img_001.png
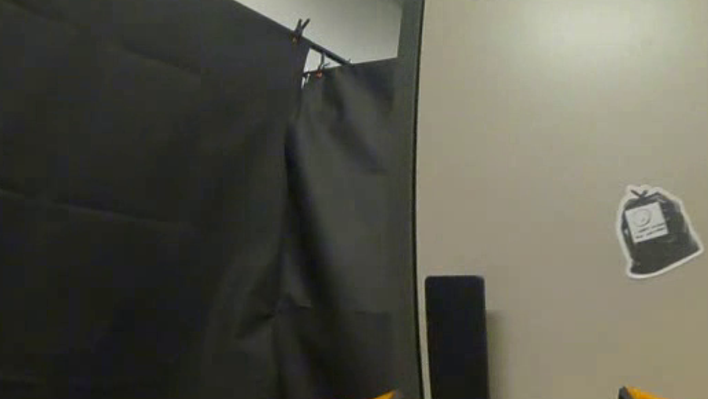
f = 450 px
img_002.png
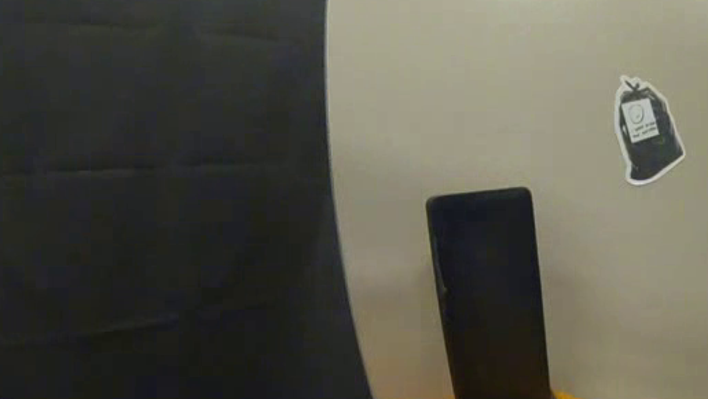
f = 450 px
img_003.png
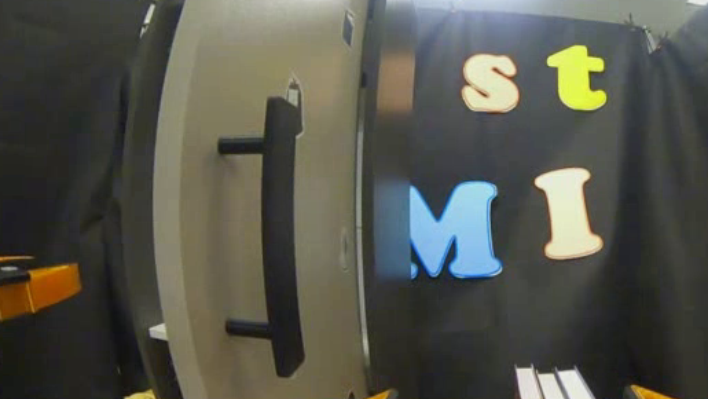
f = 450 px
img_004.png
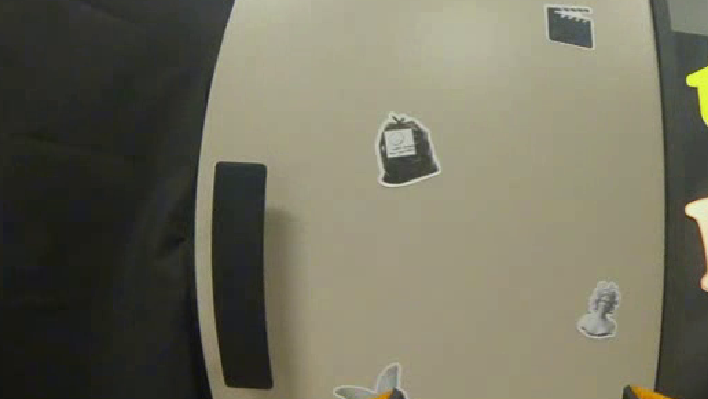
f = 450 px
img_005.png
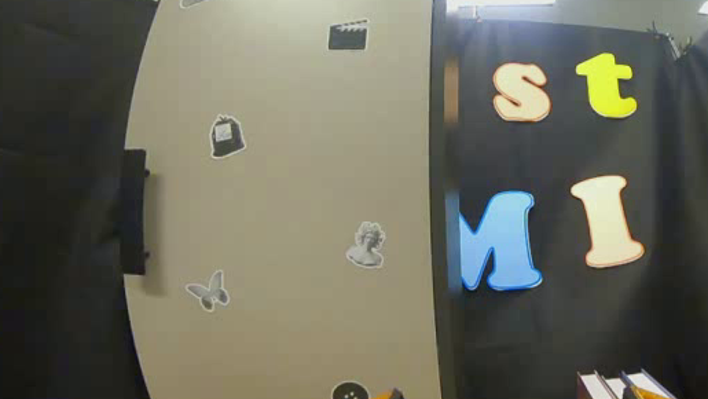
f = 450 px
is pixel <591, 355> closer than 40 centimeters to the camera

no

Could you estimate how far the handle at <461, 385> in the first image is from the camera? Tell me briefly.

About 20.6 centimeters from the camera.

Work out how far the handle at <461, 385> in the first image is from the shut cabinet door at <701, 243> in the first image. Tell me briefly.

~15.0 centimeters

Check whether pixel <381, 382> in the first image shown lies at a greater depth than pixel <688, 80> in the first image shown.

yes

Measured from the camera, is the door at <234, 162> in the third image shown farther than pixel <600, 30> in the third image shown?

no

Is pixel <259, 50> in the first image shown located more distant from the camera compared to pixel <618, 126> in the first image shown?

yes

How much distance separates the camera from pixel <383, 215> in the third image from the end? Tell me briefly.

The depth is 54.5 centimeters.

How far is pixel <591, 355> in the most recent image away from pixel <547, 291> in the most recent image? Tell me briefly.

approx 23.1 centimeters

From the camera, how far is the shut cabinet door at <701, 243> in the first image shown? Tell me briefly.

16.6 centimeters from the camera.

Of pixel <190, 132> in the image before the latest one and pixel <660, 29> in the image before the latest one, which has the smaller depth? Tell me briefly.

pixel <660, 29> in the image before the latest one

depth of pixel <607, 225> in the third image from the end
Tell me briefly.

Estimated at 107.9 centimeters.

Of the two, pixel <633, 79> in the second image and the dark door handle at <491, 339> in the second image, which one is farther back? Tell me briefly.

Pixel <633, 79> in the second image is more distant.

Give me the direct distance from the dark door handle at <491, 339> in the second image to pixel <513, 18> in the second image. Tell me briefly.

Straight line: 14.6 centimeters.

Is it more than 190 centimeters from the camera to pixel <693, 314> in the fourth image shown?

no

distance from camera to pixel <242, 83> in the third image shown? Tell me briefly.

It's about 22.9 centimeters away.

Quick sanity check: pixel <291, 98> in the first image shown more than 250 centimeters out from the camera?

no

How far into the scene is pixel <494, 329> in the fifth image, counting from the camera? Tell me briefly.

The depth is 103.4 centimeters.

